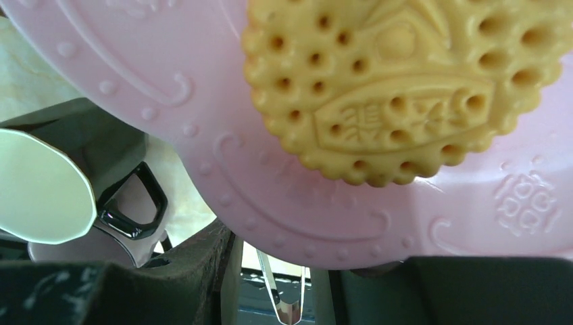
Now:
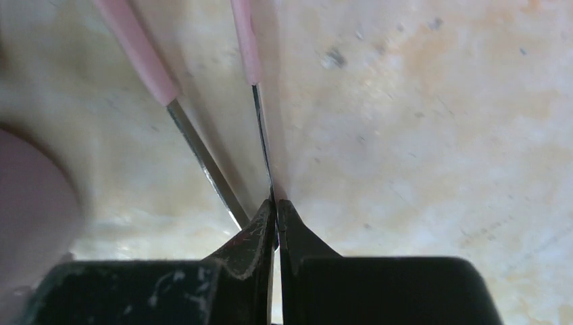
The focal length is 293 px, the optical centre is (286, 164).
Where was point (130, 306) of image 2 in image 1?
on the gripper
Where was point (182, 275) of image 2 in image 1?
on the gripper
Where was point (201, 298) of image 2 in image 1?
on the gripper
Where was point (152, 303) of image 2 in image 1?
on the gripper
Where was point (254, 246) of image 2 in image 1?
on the gripper
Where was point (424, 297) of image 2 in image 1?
on the gripper
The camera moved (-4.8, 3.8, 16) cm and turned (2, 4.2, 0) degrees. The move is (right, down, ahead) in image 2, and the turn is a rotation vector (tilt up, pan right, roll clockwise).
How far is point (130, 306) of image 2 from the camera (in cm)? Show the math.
In image 1: it moves with the camera, so can't triangulate
Estimated depth ≈ 3.0 cm
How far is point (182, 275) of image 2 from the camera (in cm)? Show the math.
In image 1: it moves with the camera, so can't triangulate
Estimated depth ≈ 3.2 cm
